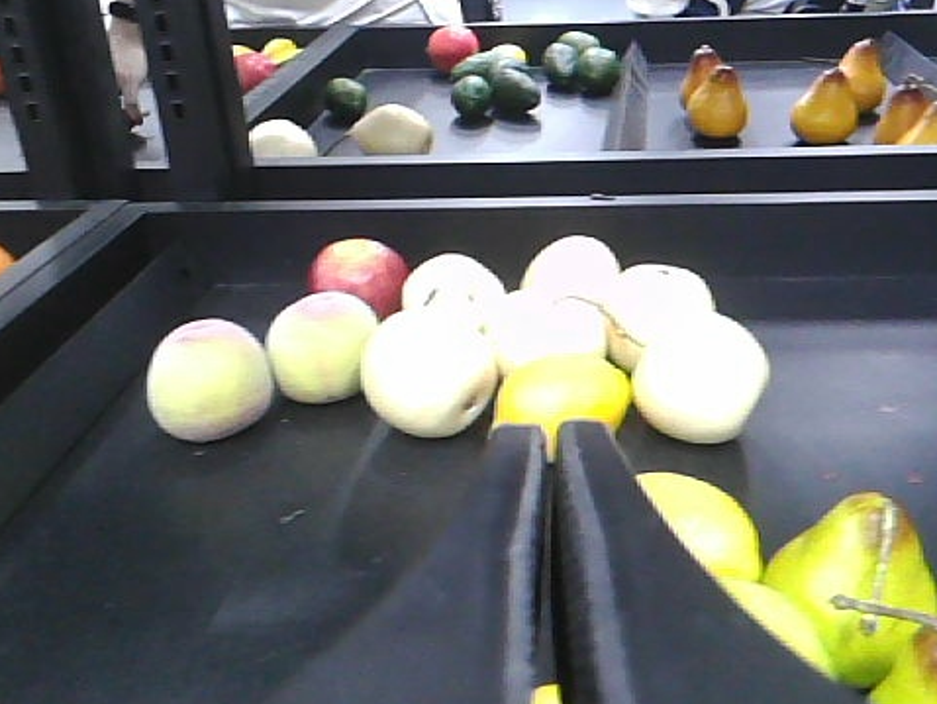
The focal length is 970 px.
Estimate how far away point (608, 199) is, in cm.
83.4
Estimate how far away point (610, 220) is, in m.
0.83
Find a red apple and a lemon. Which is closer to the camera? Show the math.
Red apple: at (453, 42), depth ≈ 151.7 cm
Lemon: at (710, 522), depth ≈ 45.9 cm
Comparison: 45.9 < 151.7
Closer: lemon
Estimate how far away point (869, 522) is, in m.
0.42
